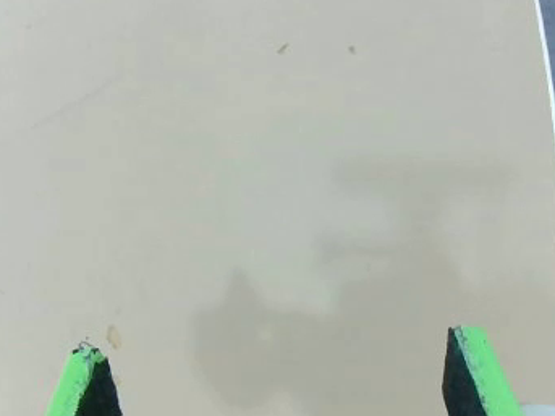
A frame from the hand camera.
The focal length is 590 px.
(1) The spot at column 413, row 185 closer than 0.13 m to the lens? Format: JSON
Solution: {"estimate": false}
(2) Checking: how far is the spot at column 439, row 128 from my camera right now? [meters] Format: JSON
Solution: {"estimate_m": 0.272}
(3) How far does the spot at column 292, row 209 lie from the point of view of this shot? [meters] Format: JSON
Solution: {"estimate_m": 0.277}
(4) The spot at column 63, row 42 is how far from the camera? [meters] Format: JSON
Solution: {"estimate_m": 0.294}
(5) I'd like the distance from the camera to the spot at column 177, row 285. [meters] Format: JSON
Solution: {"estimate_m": 0.282}
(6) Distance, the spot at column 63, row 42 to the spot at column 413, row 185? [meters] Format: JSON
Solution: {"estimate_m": 0.197}
